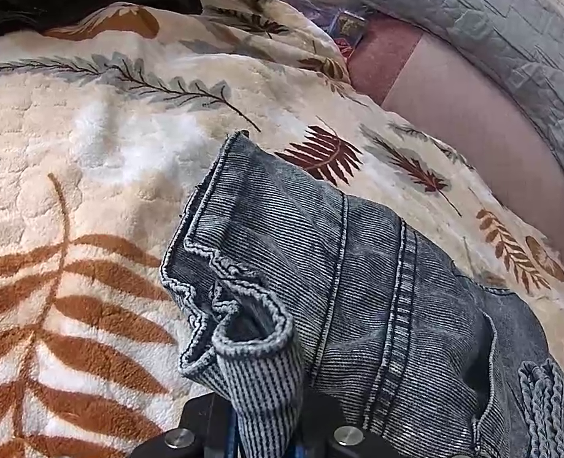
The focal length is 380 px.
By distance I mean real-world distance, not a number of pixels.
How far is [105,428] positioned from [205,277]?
2.50 inches

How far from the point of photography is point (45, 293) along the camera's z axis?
0.118 meters

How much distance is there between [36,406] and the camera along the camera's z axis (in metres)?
0.093

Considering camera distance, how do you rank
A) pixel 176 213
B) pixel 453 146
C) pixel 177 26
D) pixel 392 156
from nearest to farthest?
pixel 176 213 → pixel 177 26 → pixel 392 156 → pixel 453 146

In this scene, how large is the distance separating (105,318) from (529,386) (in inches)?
11.17

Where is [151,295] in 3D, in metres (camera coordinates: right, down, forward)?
(-0.052, 0.026, 0.142)

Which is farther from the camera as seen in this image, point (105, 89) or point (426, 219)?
point (426, 219)

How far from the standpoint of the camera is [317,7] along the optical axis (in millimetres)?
621

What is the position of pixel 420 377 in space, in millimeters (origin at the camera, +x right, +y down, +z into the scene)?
(56, 57, 134)

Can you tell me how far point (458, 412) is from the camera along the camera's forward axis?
0.422ft

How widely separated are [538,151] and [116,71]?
0.728 m

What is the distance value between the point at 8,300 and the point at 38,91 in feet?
0.527

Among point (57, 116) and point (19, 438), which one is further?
point (57, 116)

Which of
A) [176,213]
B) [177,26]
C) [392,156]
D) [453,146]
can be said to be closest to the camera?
[176,213]

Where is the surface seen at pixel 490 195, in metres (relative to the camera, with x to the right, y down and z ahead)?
(0.345, -0.063, 0.556)

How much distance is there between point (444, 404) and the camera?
0.129 m

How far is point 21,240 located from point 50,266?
21mm

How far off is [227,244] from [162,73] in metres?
0.211

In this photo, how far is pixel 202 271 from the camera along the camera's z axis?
0.438 feet

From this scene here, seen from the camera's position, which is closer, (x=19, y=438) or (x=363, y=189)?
(x=19, y=438)

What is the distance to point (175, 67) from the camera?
0.303 meters

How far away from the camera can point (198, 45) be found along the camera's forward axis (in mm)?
374

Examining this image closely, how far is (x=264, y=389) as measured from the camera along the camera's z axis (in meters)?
0.079
